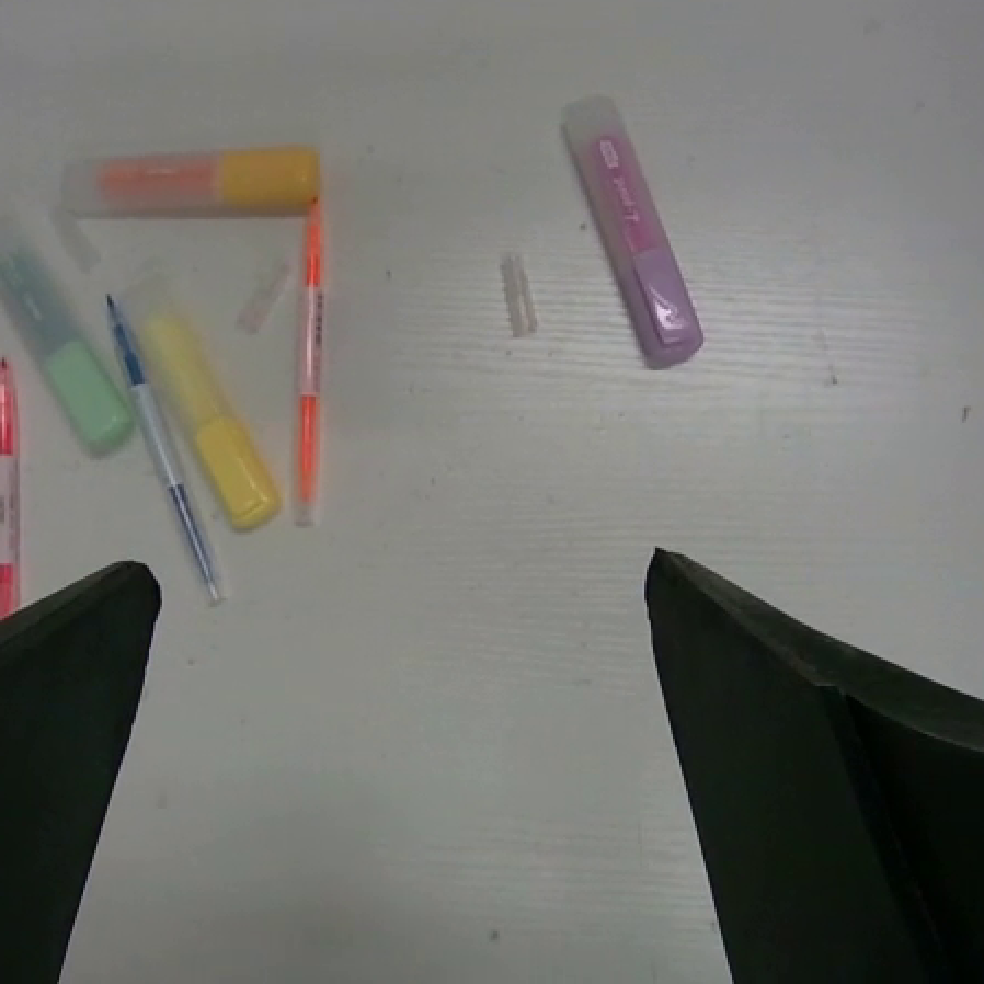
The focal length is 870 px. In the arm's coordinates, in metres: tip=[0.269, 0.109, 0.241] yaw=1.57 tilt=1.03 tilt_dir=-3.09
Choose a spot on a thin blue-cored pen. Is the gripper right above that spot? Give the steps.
Thin blue-cored pen: at (145, 402)
Spot straight below the gripper: (468, 589)
Error right in the image ~ -0.140 m
Error up in the image ~ 0.083 m
Image right, in the arm's axes = (cos(yaw), sin(yaw)) = (cos(1.57), sin(1.57)) = (0.001, 1.000)
Image up, in the arm's axes = (-sin(yaw), cos(yaw)) = (-1.000, 0.001)
Move = error right * image right + error up * image up = -0.140 * (0.001, 1.000) + 0.083 * (-1.000, 0.001) = (-0.083, -0.140) m
Goal = tip + move = (0.269, 0.109) + (-0.083, -0.140) = (0.186, -0.031) m
Distance to move = sqrt((-0.083)**2 + (-0.140)**2) = 0.163 m
Lined up (within 0.02 m)? 0.163 >= 0.02, so no
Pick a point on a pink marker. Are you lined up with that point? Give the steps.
Pink marker: at (9, 459)
Spot straight below the gripper: (468, 589)
Error right in the image ~ -0.204 m
Error up in the image ~ 0.060 m
Image right, in the arm's axes = (cos(yaw), sin(yaw)) = (cos(1.57), sin(1.57)) = (0.001, 1.000)
Image up, in the arm's axes = (-sin(yaw), cos(yaw)) = (-1.000, 0.001)
Move = error right * image right + error up * image up = -0.204 * (0.001, 1.000) + 0.060 * (-1.000, 0.001) = (-0.060, -0.204) m
Goal = tip + move = (0.269, 0.109) + (-0.060, -0.204) = (0.209, -0.095) m
Distance to move = sqrt((-0.060)**2 + (-0.204)**2) = 0.213 m
Lined up (within 0.02 m)? 0.213 >= 0.02, so no
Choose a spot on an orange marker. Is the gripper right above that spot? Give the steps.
Orange marker: at (310, 327)
Spot straight below the gripper: (468, 589)
Error right in the image ~ -0.067 m
Error up in the image ~ 0.114 m
Image right, in the arm's axes = (cos(yaw), sin(yaw)) = (cos(1.57), sin(1.57)) = (0.001, 1.000)
Image up, in the arm's axes = (-sin(yaw), cos(yaw)) = (-1.000, 0.001)
Move = error right * image right + error up * image up = -0.067 * (0.001, 1.000) + 0.114 * (-1.000, 0.001) = (-0.114, -0.067) m
Goal = tip + move = (0.269, 0.109) + (-0.114, -0.067) = (0.155, 0.042) m
Distance to move = sqrt((-0.114)**2 + (-0.067)**2) = 0.132 m
Lined up (within 0.02 m)? 0.132 >= 0.02, so no
